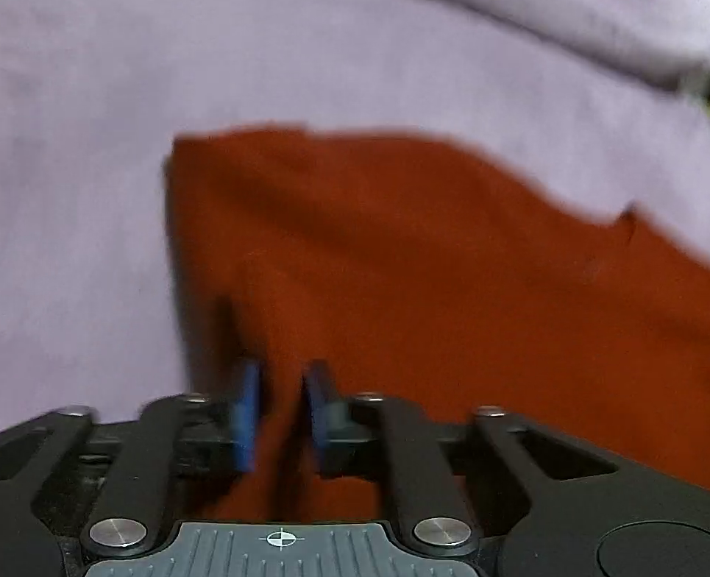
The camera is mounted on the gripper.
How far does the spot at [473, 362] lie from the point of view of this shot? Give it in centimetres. 21.6 cm
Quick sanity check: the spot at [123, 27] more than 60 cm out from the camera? no
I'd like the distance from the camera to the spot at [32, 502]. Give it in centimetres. 6.1 cm
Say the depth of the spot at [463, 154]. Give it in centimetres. 31.2 cm
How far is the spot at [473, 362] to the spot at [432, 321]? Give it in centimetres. 2.3 cm
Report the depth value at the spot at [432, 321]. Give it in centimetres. 21.9 cm
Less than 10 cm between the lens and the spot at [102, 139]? no
